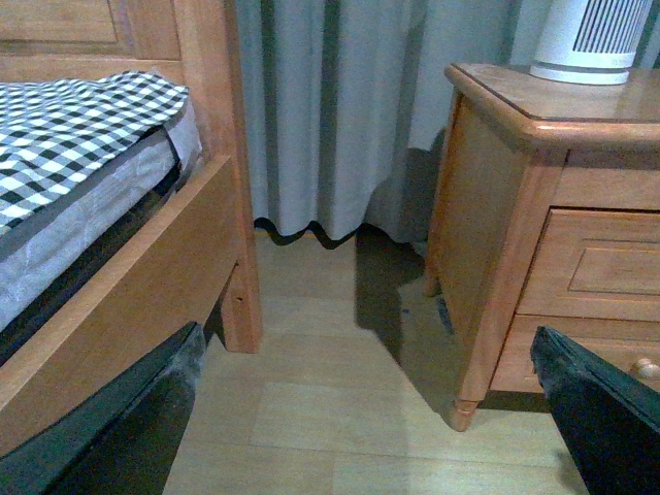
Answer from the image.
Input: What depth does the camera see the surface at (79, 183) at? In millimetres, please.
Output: 300 millimeters.
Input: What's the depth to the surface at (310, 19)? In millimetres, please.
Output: 818 millimeters.
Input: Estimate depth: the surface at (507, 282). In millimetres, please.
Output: 481 millimeters.
